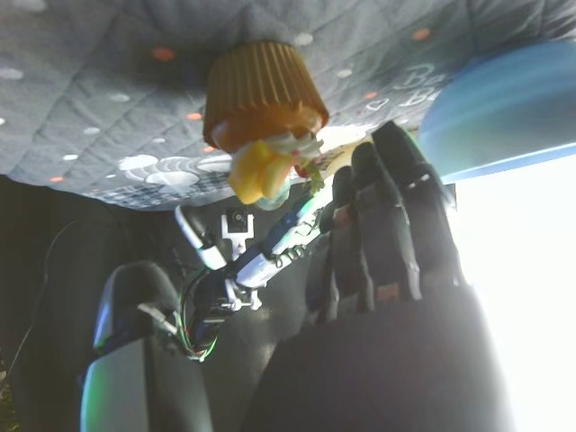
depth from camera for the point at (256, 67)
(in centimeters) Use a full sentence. The point at (256, 67) is at a depth of 11.1 cm.
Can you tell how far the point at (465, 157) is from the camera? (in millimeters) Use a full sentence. The camera sees the point at (465, 157) at a depth of 154 mm.
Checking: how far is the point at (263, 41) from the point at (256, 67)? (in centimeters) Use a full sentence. The 3D distance between the point at (263, 41) and the point at (256, 67) comes to 1.8 cm.
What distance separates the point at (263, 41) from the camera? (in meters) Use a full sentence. The point at (263, 41) is at a depth of 0.120 m.
